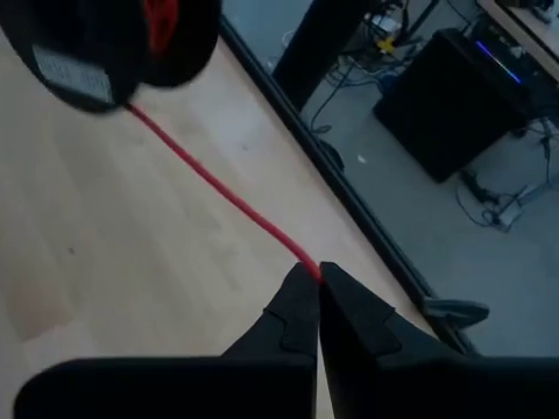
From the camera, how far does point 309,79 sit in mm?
1138

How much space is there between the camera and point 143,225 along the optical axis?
0.380m

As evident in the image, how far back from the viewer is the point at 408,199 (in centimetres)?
199.1

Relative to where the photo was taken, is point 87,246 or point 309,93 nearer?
point 87,246

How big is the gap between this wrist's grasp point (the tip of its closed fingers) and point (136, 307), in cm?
27.4

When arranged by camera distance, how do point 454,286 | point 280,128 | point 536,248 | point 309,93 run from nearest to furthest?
1. point 280,128
2. point 309,93
3. point 454,286
4. point 536,248

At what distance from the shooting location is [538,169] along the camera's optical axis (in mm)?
2971

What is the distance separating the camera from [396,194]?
1962mm

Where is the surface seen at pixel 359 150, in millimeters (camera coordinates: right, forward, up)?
(428, 2025, 315)

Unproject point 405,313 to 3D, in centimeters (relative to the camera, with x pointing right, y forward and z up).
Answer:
(15.9, 47.1, -13.1)

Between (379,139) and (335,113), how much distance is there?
0.298 m

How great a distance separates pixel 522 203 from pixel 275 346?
292.4 centimetres

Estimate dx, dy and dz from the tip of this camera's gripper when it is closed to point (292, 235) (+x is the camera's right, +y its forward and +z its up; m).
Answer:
(0.004, 0.349, -0.013)

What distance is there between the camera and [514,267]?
209.1 centimetres

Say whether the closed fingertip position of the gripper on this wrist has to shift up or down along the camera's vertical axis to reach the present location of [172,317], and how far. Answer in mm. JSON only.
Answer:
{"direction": "down", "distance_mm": 79}

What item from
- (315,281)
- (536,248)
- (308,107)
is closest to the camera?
(315,281)

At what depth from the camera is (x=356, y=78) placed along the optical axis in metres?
2.444

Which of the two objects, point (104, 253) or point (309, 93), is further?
point (309, 93)

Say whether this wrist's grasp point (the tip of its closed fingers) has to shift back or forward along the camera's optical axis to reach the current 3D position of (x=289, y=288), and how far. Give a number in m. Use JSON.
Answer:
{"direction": "back", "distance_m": 0.024}

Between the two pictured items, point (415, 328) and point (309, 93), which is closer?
point (415, 328)

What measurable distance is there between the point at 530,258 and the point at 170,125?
2423 millimetres

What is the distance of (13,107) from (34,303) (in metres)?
0.210

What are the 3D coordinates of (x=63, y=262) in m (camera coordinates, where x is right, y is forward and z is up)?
(-0.187, 0.329, -0.046)

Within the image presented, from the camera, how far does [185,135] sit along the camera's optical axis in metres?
0.468

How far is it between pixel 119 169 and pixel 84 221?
0.236ft

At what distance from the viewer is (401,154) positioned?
2.197 m

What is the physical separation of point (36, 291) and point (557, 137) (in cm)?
297.7
